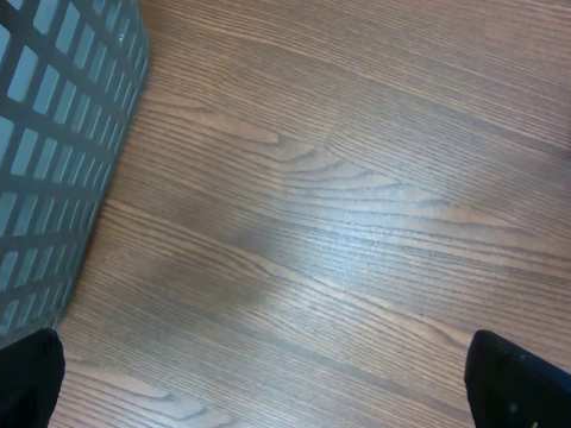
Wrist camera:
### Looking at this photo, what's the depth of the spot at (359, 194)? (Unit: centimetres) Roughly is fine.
Approximately 40 centimetres

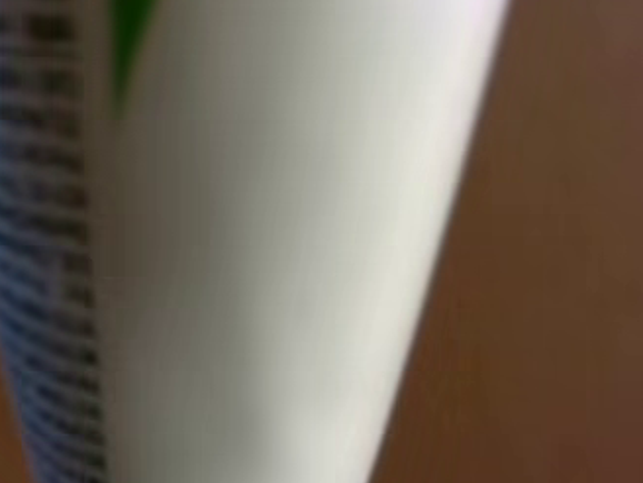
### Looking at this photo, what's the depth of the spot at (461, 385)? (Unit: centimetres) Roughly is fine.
Approximately 26 centimetres

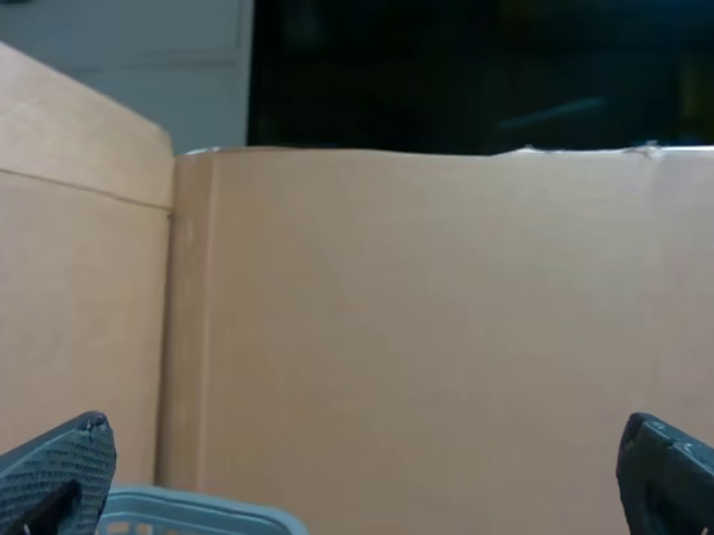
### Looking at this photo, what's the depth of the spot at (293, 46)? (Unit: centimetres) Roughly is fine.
Approximately 261 centimetres

